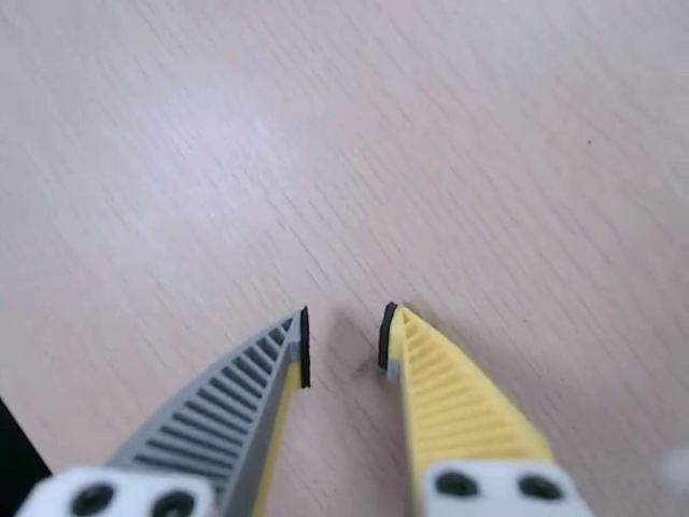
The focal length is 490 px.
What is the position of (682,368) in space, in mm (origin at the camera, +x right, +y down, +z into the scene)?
(82, 28, 116)

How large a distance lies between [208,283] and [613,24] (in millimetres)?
119

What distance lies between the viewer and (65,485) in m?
0.070

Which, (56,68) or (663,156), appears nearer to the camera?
(663,156)

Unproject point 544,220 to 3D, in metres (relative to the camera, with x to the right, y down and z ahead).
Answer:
(0.051, -0.008, 0.119)

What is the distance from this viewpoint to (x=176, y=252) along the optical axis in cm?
13.8

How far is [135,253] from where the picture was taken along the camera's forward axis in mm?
140

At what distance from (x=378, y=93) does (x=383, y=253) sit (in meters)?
0.041

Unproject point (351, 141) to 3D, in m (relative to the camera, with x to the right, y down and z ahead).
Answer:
(0.005, -0.028, 0.126)

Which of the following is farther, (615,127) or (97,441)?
(97,441)

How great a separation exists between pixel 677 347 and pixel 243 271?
10.9 centimetres

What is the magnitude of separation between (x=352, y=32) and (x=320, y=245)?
0.054 meters

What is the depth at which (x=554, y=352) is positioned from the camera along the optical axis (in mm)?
121

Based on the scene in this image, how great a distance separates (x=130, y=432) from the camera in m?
0.145

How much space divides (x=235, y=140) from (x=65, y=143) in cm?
5.1

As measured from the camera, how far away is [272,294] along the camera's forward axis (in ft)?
0.437

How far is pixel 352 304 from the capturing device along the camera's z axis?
5.09 inches

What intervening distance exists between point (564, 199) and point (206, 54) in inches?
3.90

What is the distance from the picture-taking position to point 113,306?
14.2cm

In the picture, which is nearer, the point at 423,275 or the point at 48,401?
the point at 423,275

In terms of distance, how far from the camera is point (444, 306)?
12.5 centimetres
